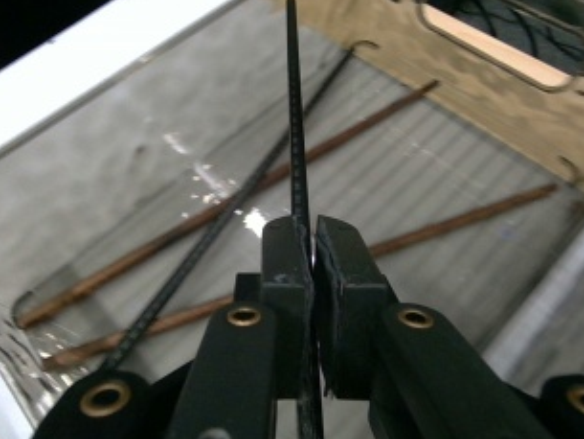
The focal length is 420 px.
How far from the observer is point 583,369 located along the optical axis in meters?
0.179

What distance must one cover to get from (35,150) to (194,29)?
0.080m

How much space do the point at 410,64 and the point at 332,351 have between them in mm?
220

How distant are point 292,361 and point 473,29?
0.207 meters

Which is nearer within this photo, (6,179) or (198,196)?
(6,179)

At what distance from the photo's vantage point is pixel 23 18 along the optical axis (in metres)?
0.326

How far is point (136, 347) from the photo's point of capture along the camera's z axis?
18.0 centimetres

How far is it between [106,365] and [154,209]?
0.079 metres

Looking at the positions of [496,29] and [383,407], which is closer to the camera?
[383,407]

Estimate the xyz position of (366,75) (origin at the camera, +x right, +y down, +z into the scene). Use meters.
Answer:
(0.045, -0.087, 0.255)

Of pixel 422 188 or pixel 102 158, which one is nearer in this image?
pixel 102 158

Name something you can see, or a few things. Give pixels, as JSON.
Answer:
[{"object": "thin black chopstick", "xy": [293, 112]}]

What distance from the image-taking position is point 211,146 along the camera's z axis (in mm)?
228

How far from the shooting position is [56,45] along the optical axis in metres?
0.274

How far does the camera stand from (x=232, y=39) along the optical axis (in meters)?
0.189

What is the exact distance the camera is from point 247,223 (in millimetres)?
209

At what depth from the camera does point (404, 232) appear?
0.676 feet

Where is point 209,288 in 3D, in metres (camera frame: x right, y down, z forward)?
(-0.039, 0.032, 0.193)
